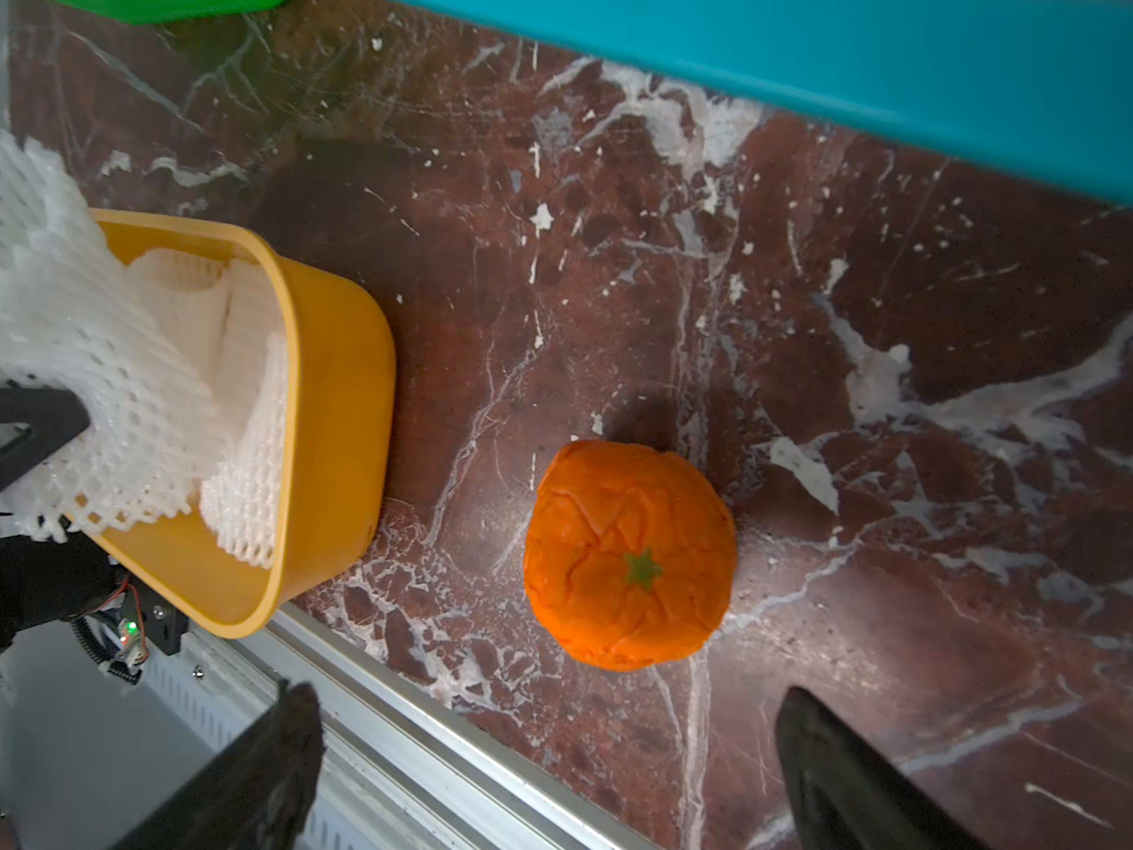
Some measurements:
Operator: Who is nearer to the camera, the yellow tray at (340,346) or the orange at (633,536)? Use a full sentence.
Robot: Between the orange at (633,536) and the yellow tray at (340,346), the nearer to the camera turns out to be the orange.
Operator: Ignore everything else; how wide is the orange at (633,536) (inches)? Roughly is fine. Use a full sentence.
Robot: For the orange at (633,536), the width is 2 inches.
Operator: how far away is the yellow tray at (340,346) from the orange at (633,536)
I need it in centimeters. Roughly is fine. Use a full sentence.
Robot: The vector from the orange at (633,536) to the yellow tray at (340,346) has a length of 14 centimeters.
